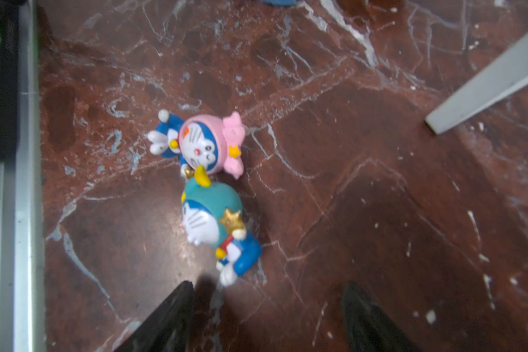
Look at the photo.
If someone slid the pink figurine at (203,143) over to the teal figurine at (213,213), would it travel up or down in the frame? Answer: Down.
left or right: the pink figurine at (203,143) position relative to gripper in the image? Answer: Left.
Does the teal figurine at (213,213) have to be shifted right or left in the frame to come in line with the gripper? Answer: Right.
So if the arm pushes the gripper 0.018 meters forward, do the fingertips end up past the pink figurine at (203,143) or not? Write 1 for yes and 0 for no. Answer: 0
